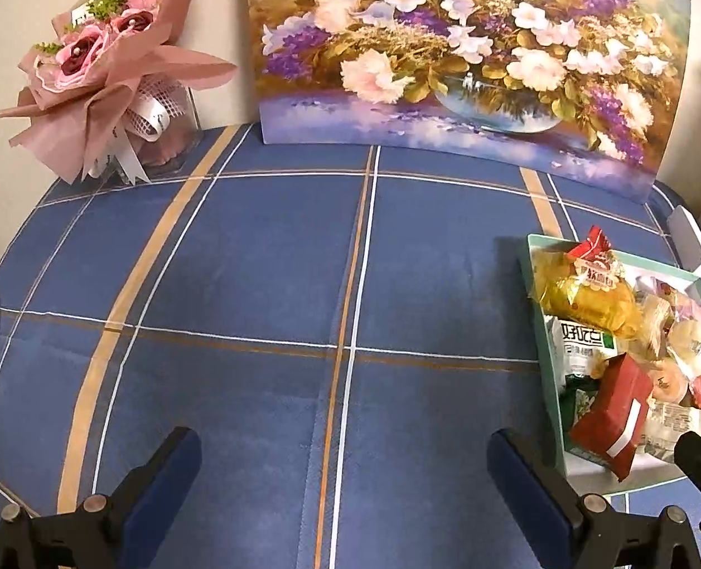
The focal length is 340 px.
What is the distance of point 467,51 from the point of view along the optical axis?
1.073 ft

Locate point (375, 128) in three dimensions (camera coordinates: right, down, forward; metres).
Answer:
(0.033, -0.208, 0.419)

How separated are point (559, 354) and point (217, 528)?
280 mm

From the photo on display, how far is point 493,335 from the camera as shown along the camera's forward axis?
26.2 centimetres

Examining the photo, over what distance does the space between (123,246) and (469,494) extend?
43.4 centimetres

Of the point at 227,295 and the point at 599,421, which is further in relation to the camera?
the point at 227,295

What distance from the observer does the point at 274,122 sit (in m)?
0.428

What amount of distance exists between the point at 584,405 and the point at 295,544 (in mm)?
225

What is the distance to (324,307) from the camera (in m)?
0.283

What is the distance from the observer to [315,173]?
400 mm

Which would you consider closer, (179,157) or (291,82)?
(291,82)

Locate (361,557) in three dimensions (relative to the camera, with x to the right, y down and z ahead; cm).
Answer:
(0.8, 17.1, 16.6)

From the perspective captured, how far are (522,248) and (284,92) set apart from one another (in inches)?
13.61

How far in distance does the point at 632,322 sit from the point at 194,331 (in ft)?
1.247

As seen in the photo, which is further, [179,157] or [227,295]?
[179,157]

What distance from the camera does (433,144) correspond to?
42.3 cm

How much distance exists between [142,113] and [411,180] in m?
0.323

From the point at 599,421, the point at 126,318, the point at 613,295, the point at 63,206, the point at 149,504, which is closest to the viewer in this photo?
the point at 149,504

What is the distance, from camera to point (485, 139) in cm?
40.2

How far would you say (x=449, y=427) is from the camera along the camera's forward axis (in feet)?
0.719

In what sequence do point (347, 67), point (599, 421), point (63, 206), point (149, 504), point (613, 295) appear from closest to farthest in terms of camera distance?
point (149, 504) < point (599, 421) < point (613, 295) < point (347, 67) < point (63, 206)

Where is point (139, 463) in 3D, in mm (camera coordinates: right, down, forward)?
(-166, 133, 201)

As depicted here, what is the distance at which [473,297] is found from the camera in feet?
0.937
